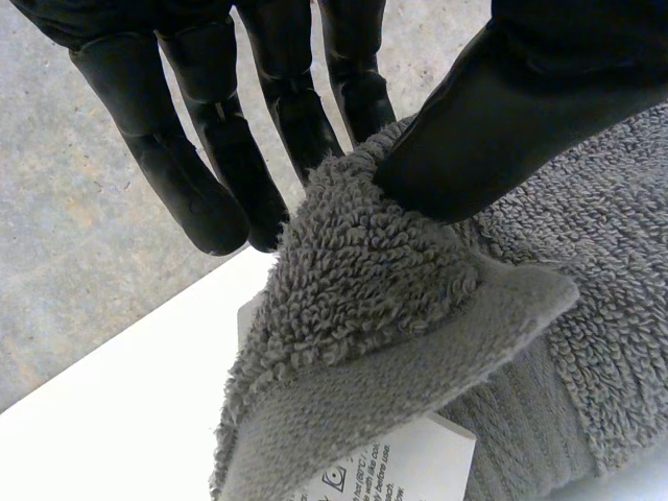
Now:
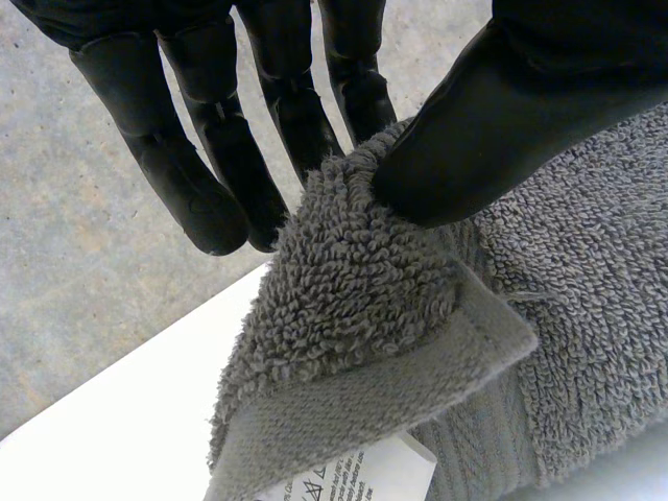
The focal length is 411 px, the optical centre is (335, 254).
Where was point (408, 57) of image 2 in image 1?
[411, 23]
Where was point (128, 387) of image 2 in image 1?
[124, 363]
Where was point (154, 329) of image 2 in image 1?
[151, 305]
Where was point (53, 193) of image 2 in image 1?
[41, 163]
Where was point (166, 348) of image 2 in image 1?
[162, 323]
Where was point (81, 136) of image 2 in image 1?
[69, 102]
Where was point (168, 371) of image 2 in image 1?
[164, 345]
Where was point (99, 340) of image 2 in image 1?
[94, 317]
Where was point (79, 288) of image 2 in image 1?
[71, 263]
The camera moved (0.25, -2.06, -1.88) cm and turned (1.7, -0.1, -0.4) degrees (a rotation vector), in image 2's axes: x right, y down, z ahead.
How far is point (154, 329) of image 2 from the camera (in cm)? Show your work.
In image 1: (151, 305)
Lens distortion: small
With the camera's turn undone = (151, 305) rotated by (-1.7, 0.1, 0.4) degrees = (151, 316)
Disparity in y = 316 - 329 = -13 px
Pixels from centre = 316 - 254 = 62 px
Depth = (focal length * move down - pixels from centre * move ahead) / disparity = (411 * (-2.06) - 62 * (-1.88)) / (-13) = (-846.66 - (-116.56)) / (-13) = -730.1 / (-13) = 56.2 cm
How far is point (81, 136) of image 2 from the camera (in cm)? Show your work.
In image 1: (69, 102)
Lens distortion: small
With the camera's turn undone = (69, 102) rotated by (-1.7, 0.1, 0.4) degrees = (74, 114)
Disparity in y = 114 - 136 = -22 px
Pixels from centre = 114 - 254 = -140 px
Depth = (focal length * move down - pixels from centre * move ahead) / disparity = (411 * (-2.06) - (-140) * (-1.88)) / (-22) = (-846.66 - 263.2) / (-22) = -1109.86 / (-22) = 50.4 cm
